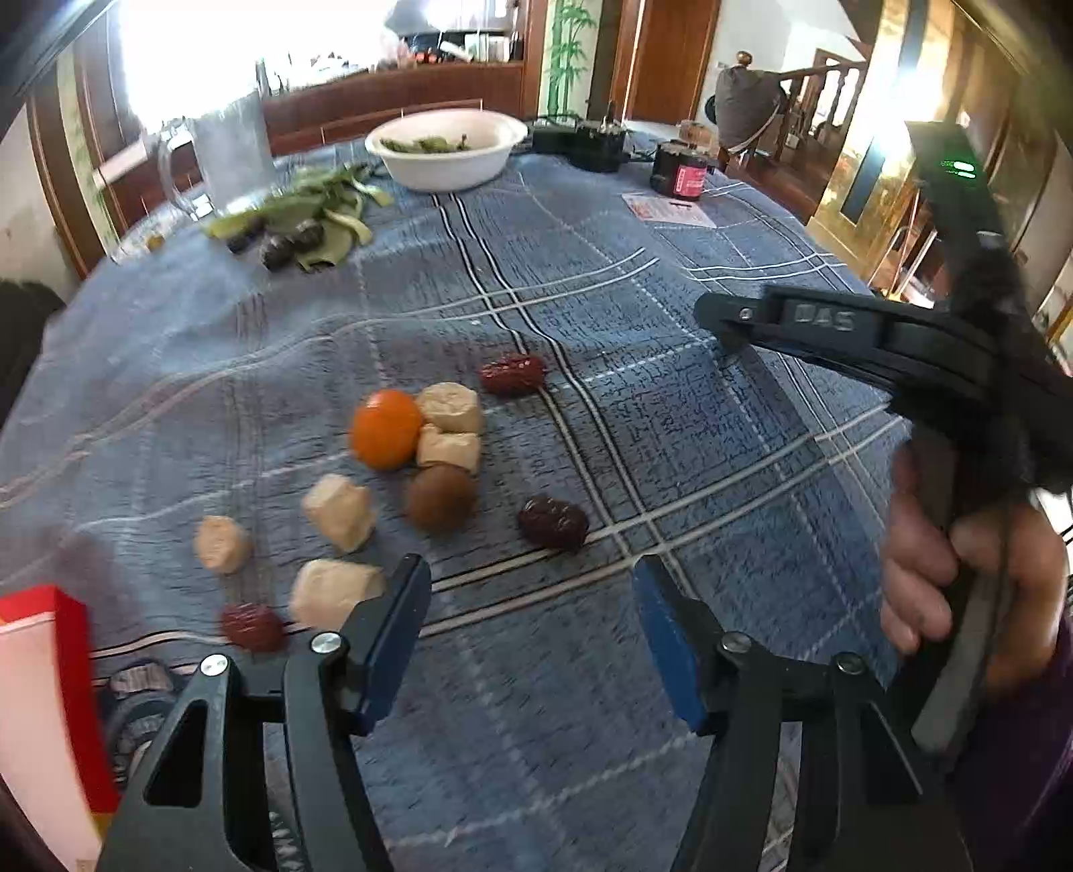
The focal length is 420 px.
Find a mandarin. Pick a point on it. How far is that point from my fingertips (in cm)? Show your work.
Where the fingertips would meet: pixel (532, 562), depth ≈ 13.1 cm
Mandarin: pixel (385, 428), depth ≈ 14.7 cm
Forward = object depth - fingertip depth = 14.7 - 13.1 = 1.6 cm
Right of the fingertips ≈ -5.4 cm
Down from the fingertips ≈ -4.5 cm
Straight-line distance = √(forward² + right² + down²) = √(1.6² + (-5.4)² + (-4.5)²) = 7.2 cm
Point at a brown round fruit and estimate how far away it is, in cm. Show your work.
Pixel: (441, 498)
Edges: (407, 498), (476, 498)
Size in the image = 476 - 407 = 69 px
True size ≈ 2.4 cm
Depth = focal length · true size / size in the image = 420 · 2.4 / 69 = 14.6 cm
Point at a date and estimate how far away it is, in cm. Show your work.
Pixel: (549, 522)
Edges: (519, 512), (586, 535)
Size in the image = √((586 - 519)² + (535 - 512)²) = 71 px
True size ≈ 2.5 cm
Depth = focal length · true size / size in the image = 420 · 2.5 / 71 = 14.8 cm
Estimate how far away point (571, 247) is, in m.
0.262
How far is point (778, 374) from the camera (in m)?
0.213
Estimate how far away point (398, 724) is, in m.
0.109
